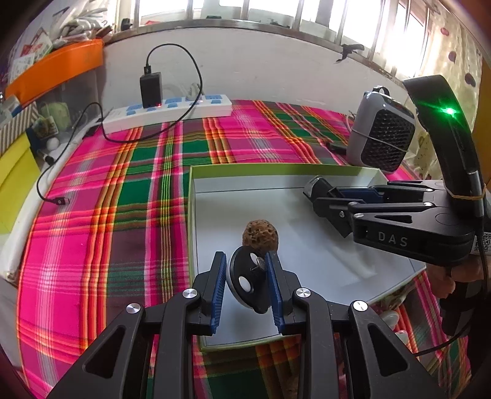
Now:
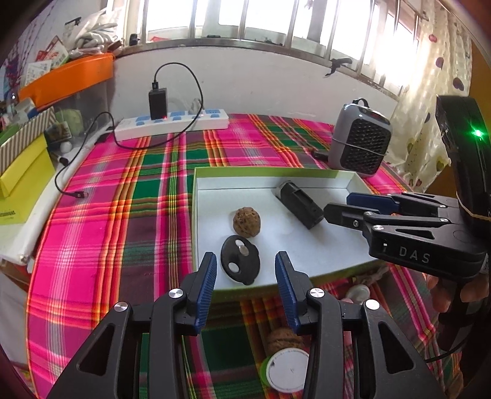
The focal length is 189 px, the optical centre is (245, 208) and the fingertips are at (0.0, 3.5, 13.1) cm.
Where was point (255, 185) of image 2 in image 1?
[265, 186]
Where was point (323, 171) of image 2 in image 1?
[344, 167]
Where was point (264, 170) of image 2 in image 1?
[275, 167]
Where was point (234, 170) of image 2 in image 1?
[239, 167]
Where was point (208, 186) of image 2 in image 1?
[207, 189]
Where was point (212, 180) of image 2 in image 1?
[211, 181]
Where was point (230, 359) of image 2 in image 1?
out of view
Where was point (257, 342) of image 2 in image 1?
[275, 385]
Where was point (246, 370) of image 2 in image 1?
out of view
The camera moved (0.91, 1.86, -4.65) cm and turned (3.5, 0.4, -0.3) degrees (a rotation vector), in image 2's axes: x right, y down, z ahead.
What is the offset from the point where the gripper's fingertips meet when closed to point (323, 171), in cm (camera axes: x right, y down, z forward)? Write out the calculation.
Same point in image 1: (344, 167)
Lens distortion: too large to triangulate
Depth by eye ≈ 24.9 cm
Right of the camera ≈ 11.1 cm
Down from the camera ≈ -5.4 cm
From the fingertips = (right, down, depth) - fingertips = (11.1, -5.4, 24.9) - (0.0, 3.5, 13.1) = (11.1, -8.9, 11.8) cm
If I closed now, would that point be between the fingertips? no
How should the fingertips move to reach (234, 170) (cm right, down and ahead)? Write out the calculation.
Same point in image 1: (239, 167)
Lens distortion: small
With the camera's turn undone = (239, 167) rotated by (-3.5, -0.4, 0.3) degrees = (238, 179)
Disparity in y = 179 - 170 = 9 px, too small to triangulate
Depth by eye ≈ 22.4 cm
Right of the camera = (x - centre x) * depth / focal length = (234 - 245) * 22.4 / 189 = -1.3 cm
Down from the camera = (y - centre y) * depth / focal length = (170 - 208) * 22.4 / 189 = -4.5 cm
From the fingertips = (right, down, depth) - fingertips = (-1.3, -4.5, 22.4) - (0.0, 3.5, 13.1) = (-1.3, -8.0, 9.3) cm
If I closed now, would that point be between the fingertips? no
